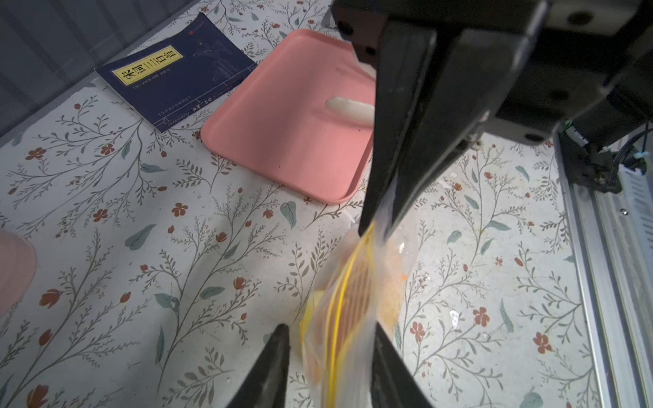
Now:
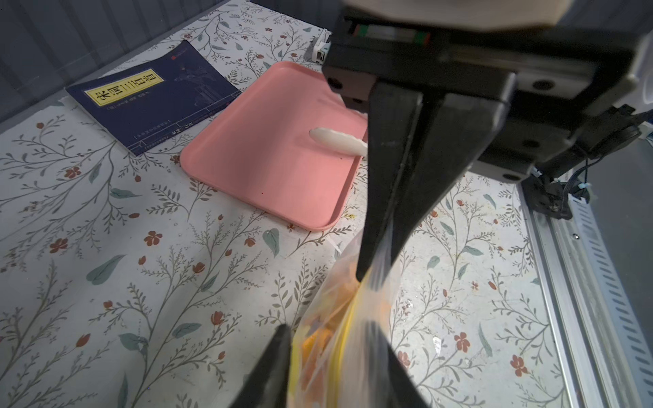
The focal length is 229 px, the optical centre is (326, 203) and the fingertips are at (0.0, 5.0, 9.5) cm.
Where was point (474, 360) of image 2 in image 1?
[493, 335]
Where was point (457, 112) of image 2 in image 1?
[474, 49]
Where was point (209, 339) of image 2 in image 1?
[232, 301]
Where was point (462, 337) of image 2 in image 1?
[481, 312]
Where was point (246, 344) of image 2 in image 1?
[266, 308]
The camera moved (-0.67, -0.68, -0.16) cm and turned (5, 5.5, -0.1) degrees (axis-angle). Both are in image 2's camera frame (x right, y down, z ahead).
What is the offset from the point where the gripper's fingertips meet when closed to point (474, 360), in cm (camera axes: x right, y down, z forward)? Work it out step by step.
Same point in image 1: (493, 335)
Lens distortion: small
Without the rotation = (493, 335) rotated by (-5, -5.5, 0.1) degrees = (469, 354)
Shift in y = 354 - 360 = -6 px, too small to triangulate
Depth ≈ 23.8 cm
Right of the camera ≈ 15.4 cm
Down from the camera ≈ 15.3 cm
From the fingertips = (right, down, depth) - fingertips = (15.4, 15.3, 23.8) - (0.0, 5.0, 9.5) = (15.4, 10.3, 14.3) cm
Between the fingers? no
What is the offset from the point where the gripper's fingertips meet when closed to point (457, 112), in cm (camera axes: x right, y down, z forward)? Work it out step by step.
Same point in image 1: (474, 49)
Lens distortion: small, but non-square pixels can throw off triangulation
Depth ≈ 8.0 cm
Right of the camera ≈ 4.6 cm
Down from the camera ≈ -3.0 cm
From the fingertips = (right, down, depth) - fingertips = (4.6, -3.0, 8.0) - (0.0, 5.0, 9.5) = (4.6, -8.0, -1.5) cm
Between the fingers? no
